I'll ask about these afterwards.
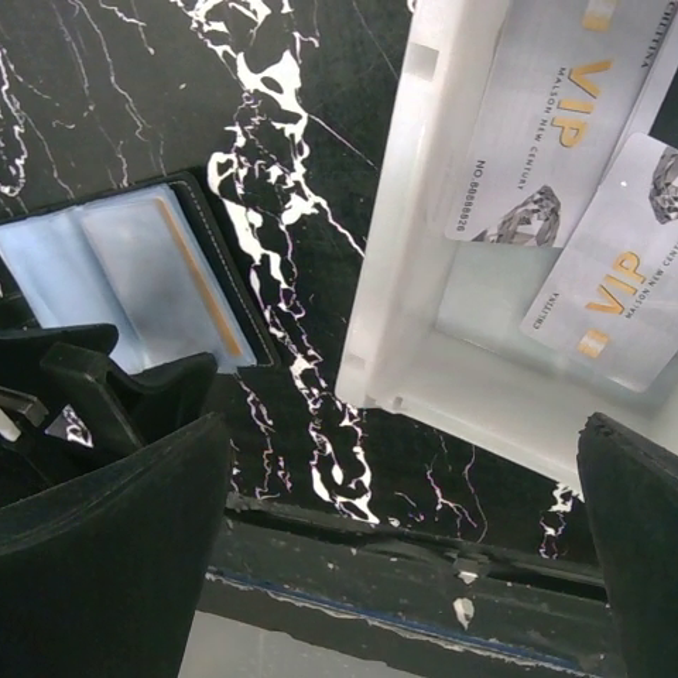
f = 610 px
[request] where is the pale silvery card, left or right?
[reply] right
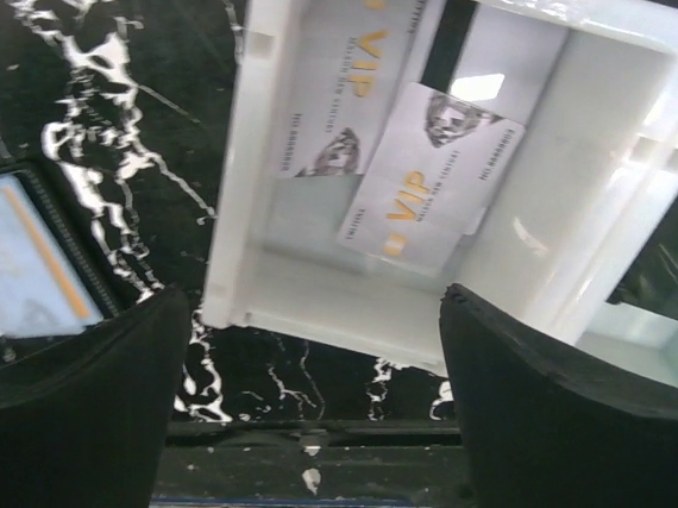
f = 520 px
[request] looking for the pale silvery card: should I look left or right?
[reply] right
